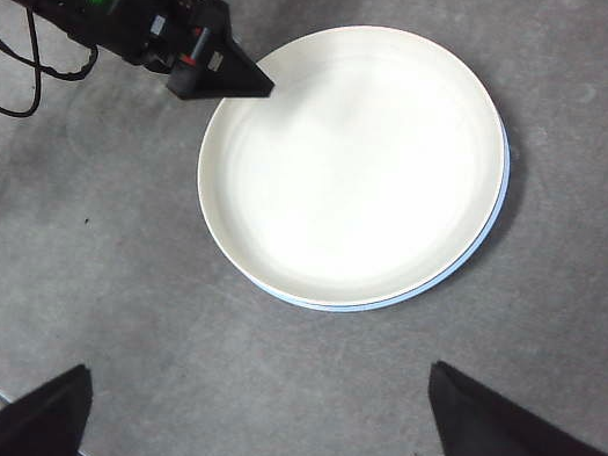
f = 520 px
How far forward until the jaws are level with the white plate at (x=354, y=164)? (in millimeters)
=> Only counting the approach direction, the white plate at (x=354, y=164) is forward of the fingertip plane by 271 mm.
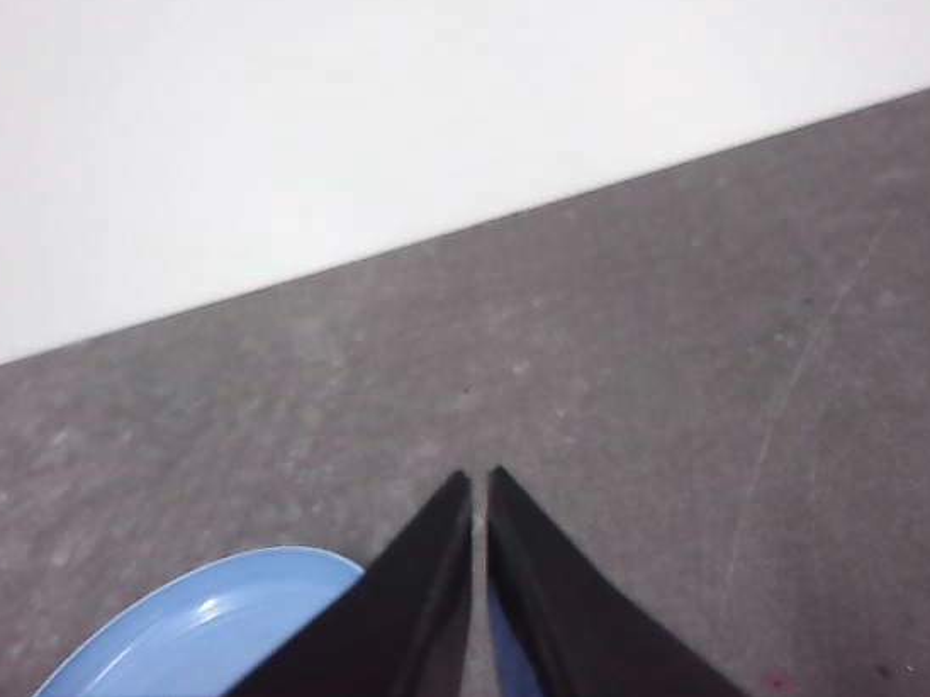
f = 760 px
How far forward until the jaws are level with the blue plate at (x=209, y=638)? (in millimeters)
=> Only counting the approach direction, the blue plate at (x=209, y=638) is forward of the fingertip plane by 203 mm.
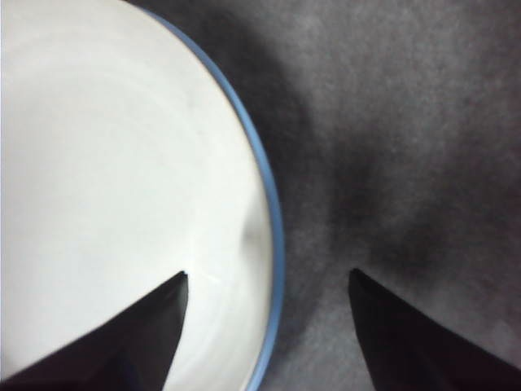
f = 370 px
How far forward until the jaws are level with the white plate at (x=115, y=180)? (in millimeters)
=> Only counting the approach direction, the white plate at (x=115, y=180) is forward of the fingertip plane by 50 mm.
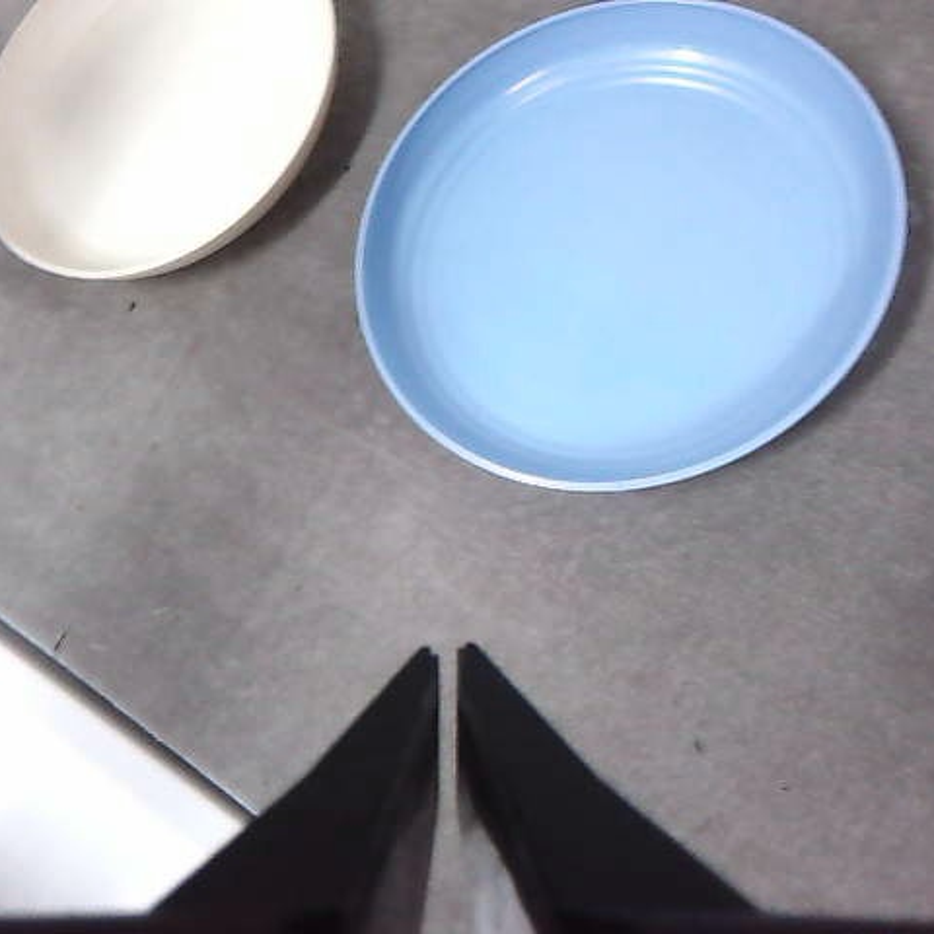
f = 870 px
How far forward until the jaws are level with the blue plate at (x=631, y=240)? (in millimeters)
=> Only counting the approach direction, the blue plate at (x=631, y=240) is forward of the fingertip plane by 248 mm.
